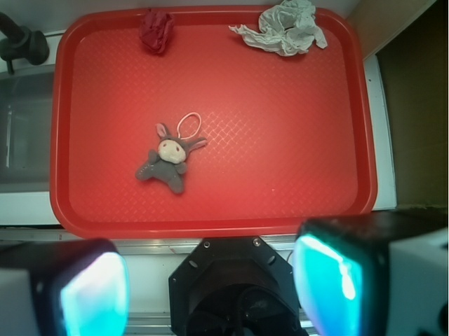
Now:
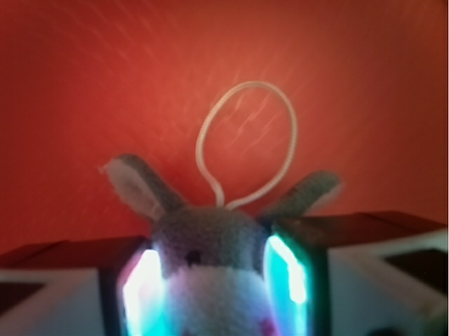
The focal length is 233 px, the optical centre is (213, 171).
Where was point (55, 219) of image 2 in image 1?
[94, 144]
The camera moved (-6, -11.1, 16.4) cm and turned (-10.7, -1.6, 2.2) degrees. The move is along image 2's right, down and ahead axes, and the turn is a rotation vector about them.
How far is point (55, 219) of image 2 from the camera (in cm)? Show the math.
Match in image 1: (94, 144)
Lens distortion: too large to triangulate
Depth ≈ 12.6 cm
